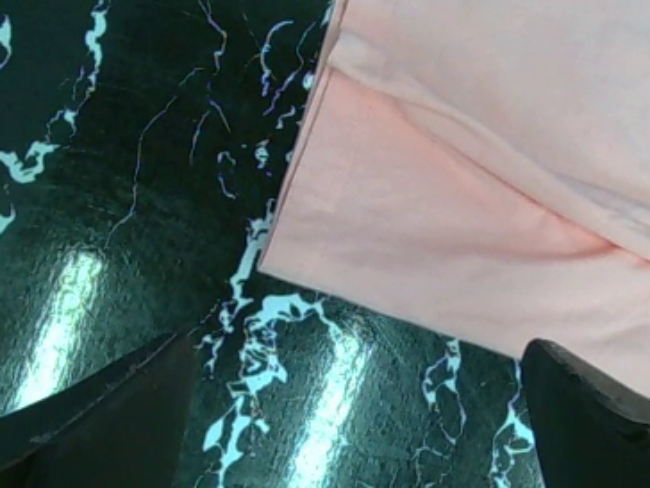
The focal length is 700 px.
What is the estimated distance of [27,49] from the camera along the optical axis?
0.323 m

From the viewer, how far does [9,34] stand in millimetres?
322

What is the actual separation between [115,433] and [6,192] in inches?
9.58

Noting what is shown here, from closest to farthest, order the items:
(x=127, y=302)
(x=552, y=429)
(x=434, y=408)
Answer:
(x=552, y=429) < (x=127, y=302) < (x=434, y=408)

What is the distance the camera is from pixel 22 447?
0.283ft

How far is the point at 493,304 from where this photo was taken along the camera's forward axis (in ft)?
1.157

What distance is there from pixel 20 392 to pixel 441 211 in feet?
0.703

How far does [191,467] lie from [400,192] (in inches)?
6.53

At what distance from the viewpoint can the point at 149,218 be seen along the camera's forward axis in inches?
12.93

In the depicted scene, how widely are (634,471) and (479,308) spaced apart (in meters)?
0.268

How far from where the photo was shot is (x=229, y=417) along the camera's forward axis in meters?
0.330

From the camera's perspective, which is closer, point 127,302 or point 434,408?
point 127,302

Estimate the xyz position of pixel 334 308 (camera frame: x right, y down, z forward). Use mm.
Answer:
(5, 32, 343)

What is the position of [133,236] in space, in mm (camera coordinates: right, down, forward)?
(-88, -3, 327)

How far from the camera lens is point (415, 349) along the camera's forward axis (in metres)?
0.349

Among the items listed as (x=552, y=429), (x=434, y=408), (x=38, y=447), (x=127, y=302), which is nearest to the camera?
(x=38, y=447)

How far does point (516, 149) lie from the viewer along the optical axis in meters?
0.361

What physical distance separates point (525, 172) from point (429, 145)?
2.10 inches

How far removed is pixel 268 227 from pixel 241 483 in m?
0.122

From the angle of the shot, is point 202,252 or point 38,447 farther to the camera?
point 202,252

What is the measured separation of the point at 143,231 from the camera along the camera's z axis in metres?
0.328

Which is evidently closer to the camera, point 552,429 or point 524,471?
point 552,429

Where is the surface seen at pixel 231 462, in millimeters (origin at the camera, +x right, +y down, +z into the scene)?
(-44, 103, 329)
